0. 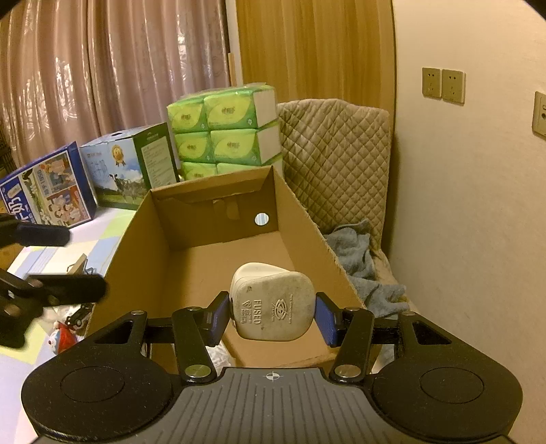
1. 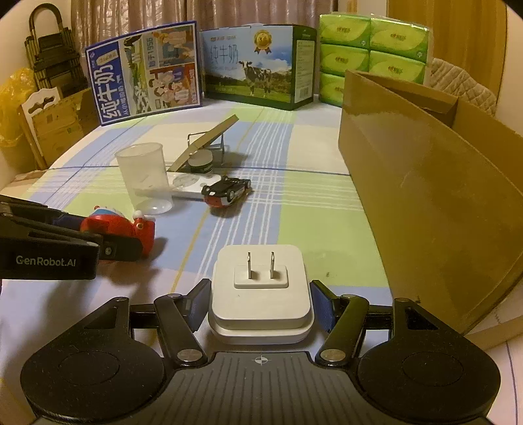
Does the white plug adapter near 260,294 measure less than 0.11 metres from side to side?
Yes.
